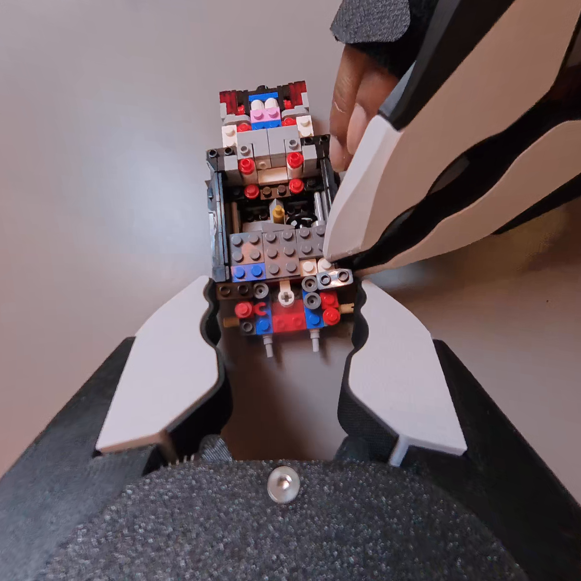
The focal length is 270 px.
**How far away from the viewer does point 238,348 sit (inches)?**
About 5.5 inches.

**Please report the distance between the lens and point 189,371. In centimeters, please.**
About 7.5 centimeters.

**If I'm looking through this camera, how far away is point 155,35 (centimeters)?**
About 19.1 centimeters.

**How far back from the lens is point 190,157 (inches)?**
About 6.6 inches.

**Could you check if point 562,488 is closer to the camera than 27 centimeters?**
Yes.

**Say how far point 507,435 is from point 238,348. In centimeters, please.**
About 11.1 centimeters.

